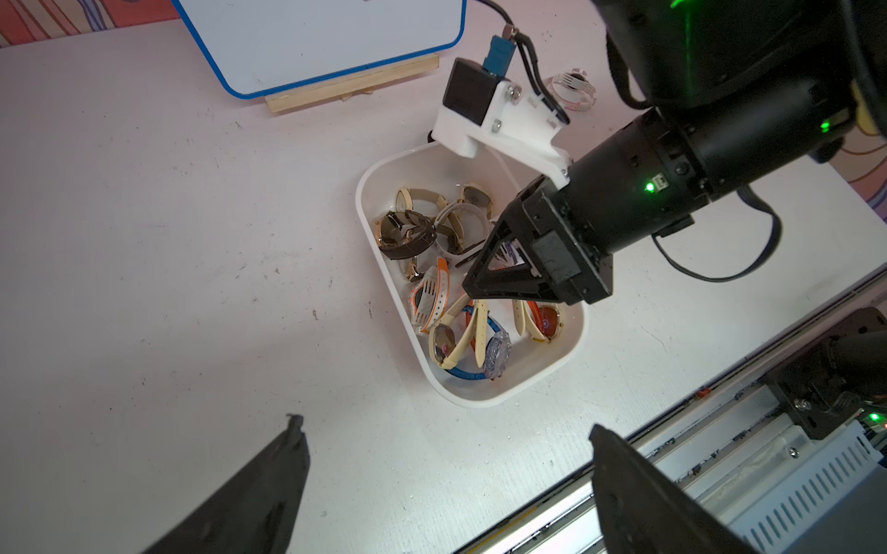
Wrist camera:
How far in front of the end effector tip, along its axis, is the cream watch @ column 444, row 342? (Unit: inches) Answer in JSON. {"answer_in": 7.2}
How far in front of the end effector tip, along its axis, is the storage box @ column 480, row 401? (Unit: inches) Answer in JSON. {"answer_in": 4.6}
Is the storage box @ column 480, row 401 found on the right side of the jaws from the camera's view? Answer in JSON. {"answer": true}
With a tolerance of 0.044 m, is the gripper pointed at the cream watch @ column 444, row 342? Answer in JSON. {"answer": false}
